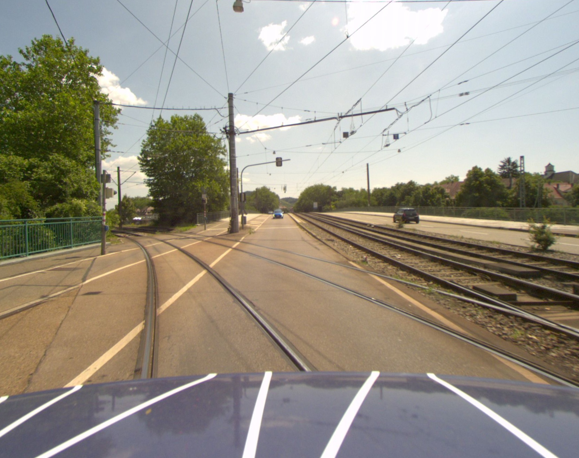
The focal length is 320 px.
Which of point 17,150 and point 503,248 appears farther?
point 17,150

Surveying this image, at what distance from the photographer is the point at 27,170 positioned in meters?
16.4

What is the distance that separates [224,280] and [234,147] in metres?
17.4

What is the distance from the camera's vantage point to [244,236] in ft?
69.0

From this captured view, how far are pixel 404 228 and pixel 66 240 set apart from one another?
2090 cm

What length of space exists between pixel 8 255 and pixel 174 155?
28.7 metres

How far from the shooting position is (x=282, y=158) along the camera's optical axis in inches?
1057

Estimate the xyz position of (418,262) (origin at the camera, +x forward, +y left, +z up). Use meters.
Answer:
(10.58, -4.09, -1.04)

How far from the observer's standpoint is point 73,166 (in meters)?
15.4

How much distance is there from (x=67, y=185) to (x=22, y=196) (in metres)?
2.16

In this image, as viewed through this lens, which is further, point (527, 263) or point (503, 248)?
point (503, 248)

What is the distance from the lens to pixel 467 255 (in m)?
11.5

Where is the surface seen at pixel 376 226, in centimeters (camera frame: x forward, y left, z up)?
(2621, -688, 22)

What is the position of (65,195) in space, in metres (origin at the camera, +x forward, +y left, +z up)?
(14.44, 10.82, 1.61)

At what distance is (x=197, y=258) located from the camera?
11565 millimetres

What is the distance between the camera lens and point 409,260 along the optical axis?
1094cm

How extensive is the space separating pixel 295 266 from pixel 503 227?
824 inches

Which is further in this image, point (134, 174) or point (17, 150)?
point (134, 174)

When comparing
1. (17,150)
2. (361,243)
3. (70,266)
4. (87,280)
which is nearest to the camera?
(87,280)

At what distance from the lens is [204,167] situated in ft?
132

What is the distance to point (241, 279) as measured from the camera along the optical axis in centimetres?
783

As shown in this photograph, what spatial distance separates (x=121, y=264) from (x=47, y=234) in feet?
16.9

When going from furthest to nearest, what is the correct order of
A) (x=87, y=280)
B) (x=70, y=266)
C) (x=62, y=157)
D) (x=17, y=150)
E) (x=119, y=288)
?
(x=17, y=150) → (x=62, y=157) → (x=70, y=266) → (x=87, y=280) → (x=119, y=288)
